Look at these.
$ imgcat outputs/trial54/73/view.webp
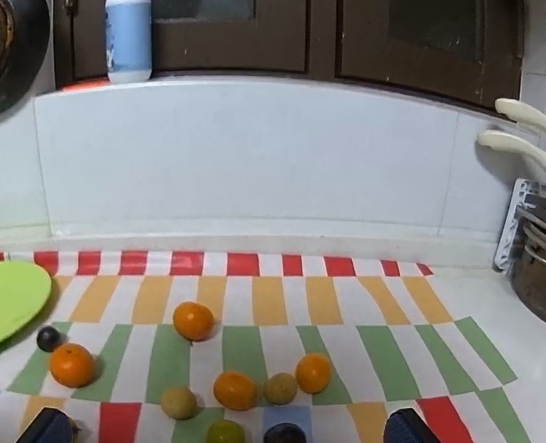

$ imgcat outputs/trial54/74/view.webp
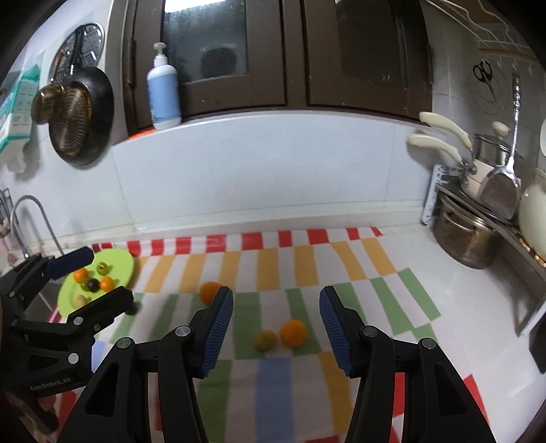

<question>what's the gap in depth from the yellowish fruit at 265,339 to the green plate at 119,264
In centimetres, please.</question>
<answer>12.2 cm.</answer>
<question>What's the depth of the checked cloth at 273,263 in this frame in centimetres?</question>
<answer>37.8 cm.</answer>
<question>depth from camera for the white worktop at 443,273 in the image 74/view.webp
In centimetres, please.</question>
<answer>31.6 cm.</answer>
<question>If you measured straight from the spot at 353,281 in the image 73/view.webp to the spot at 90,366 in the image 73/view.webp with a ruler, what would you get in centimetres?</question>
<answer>34.7 cm.</answer>
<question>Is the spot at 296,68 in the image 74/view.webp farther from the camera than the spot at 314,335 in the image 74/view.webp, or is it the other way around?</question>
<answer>The spot at 296,68 in the image 74/view.webp.</answer>
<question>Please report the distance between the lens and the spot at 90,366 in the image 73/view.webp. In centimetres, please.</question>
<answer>28.5 cm.</answer>
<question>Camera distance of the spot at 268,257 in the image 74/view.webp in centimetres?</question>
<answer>39.2 cm.</answer>
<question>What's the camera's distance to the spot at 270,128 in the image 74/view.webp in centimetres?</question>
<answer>34.1 cm.</answer>
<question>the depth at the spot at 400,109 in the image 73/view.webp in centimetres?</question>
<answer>49.7 cm.</answer>
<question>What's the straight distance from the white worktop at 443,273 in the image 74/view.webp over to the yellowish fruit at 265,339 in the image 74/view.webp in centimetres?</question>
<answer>36.1 cm.</answer>
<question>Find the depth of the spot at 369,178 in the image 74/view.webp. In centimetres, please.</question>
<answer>41.1 cm.</answer>
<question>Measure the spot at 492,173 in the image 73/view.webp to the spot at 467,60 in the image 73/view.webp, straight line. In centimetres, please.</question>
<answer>19.5 cm.</answer>
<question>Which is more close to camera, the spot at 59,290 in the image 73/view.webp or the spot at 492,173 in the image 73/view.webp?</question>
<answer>The spot at 59,290 in the image 73/view.webp.</answer>
